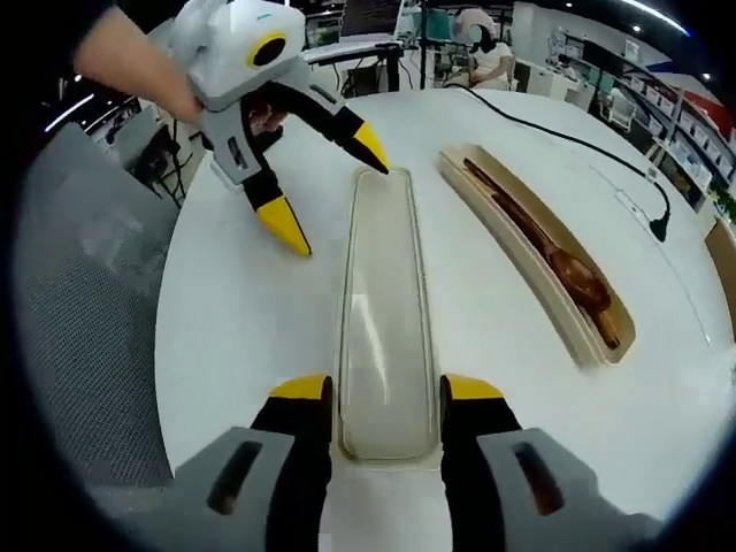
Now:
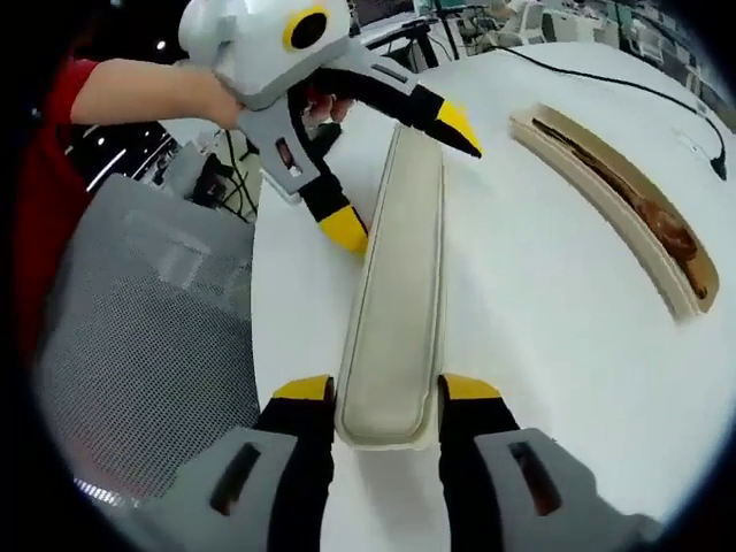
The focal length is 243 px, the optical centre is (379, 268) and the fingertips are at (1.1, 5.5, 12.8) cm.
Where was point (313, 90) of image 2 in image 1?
[260, 99]
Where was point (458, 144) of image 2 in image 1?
[369, 160]
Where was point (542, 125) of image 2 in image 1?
[472, 166]
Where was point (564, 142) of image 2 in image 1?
[489, 184]
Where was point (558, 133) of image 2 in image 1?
[485, 176]
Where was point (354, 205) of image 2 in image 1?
[287, 197]
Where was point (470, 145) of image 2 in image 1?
[380, 163]
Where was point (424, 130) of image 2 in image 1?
[343, 146]
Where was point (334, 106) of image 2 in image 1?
[272, 115]
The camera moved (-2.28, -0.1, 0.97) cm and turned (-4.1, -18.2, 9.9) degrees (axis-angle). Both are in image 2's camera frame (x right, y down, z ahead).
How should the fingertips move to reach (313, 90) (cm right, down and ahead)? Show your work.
Same point in image 1: (260, 99)
Lens distortion: too large to triangulate
Depth ≈ 13.4 cm
Right of the camera ≈ -4.7 cm
Down from the camera ≈ -12.8 cm
From the fingertips = (right, down, depth) − fingertips = (-4.7, -12.8, 13.4) − (1.1, 5.5, 12.8) = (-5.8, -18.3, 0.6) cm
Between the fingers? no
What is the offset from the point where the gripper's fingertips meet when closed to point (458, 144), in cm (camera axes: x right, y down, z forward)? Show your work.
Same point in image 1: (369, 160)
Lens distortion: too large to triangulate
Depth ≈ 15.2 cm
Right of the camera ≈ 5.7 cm
Down from the camera ≈ -9.0 cm
From the fingertips = (right, down, depth) − fingertips = (5.7, -9.0, 15.2) − (1.1, 5.5, 12.8) = (4.6, -14.5, 2.4) cm
Between the fingers? no
